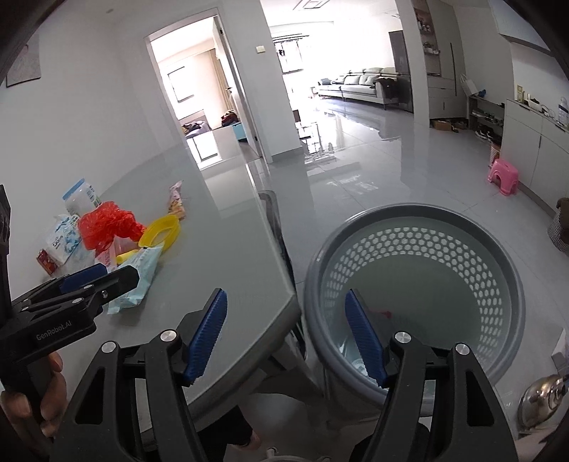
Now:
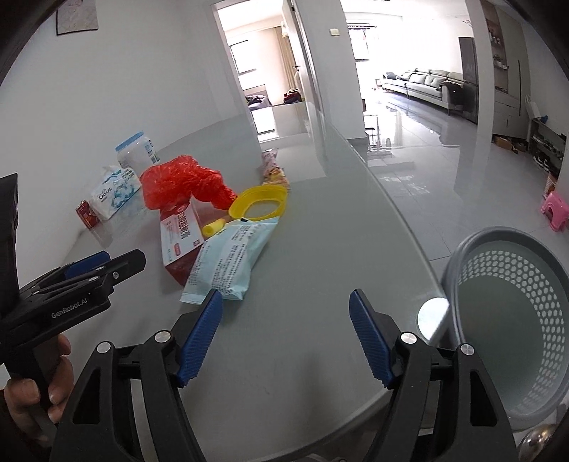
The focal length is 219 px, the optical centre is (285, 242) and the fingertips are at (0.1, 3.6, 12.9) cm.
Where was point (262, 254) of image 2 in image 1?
[158, 271]
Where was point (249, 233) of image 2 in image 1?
[141, 256]
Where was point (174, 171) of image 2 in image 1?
[100, 216]
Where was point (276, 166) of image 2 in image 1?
[176, 198]
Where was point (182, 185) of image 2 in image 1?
[106, 227]
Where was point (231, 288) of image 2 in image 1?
[129, 297]
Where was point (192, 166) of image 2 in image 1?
[112, 210]
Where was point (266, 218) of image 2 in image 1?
[159, 243]
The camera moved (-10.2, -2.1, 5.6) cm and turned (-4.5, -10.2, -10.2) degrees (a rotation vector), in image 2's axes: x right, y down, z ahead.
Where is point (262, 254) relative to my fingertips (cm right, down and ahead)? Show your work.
Match in image 1: (158, 271)
Lens distortion: too large to triangulate
Depth by eye ≈ 23.3 cm
Right of the camera = (x - centre x) * depth / focal length = (262 - 285) * 23.3 / 219 = -2.4 cm
Down from the camera = (y - centre y) * depth / focal length = (254 - 242) * 23.3 / 219 = 1.3 cm
From the fingertips = (right, down, depth) - fingertips = (-2.4, 1.3, 23.3) - (0.1, 3.6, 12.9) = (-2.5, -2.3, 10.4) cm
Between the fingers? no
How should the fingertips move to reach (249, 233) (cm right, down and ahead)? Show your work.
Match in image 1: (141, 256)
Lens distortion: too large to triangulate
Depth by eye ≈ 20.4 cm
Right of the camera = (x - centre x) * depth / focal length = (249 - 285) * 20.4 / 219 = -3.4 cm
Down from the camera = (y - centre y) * depth / focal length = (233 - 242) * 20.4 / 219 = -0.8 cm
From the fingertips = (right, down, depth) - fingertips = (-3.4, -0.8, 20.4) - (0.1, 3.6, 12.9) = (-3.5, -4.4, 7.5) cm
Between the fingers? no
